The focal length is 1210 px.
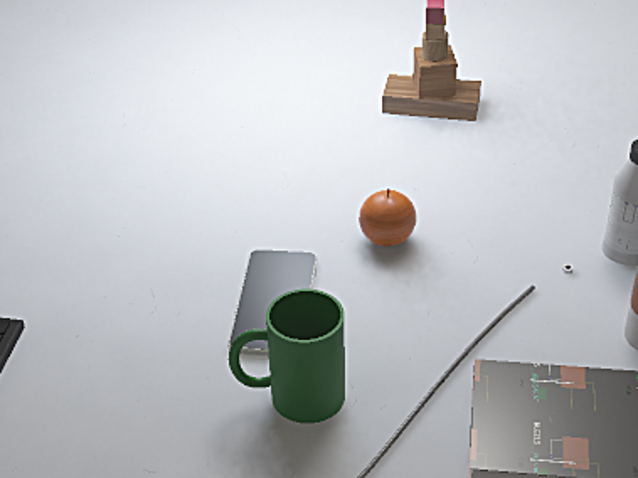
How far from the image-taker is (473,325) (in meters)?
1.202

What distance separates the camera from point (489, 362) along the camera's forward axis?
3.693ft

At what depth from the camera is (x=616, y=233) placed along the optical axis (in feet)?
4.101

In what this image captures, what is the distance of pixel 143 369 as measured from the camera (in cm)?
116.5

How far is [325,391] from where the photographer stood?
1.086 m

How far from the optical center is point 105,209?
136.2 cm

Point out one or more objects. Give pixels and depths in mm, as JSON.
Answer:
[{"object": "mug", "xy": [300, 364], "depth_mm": 1058}]

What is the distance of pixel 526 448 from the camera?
104.4cm
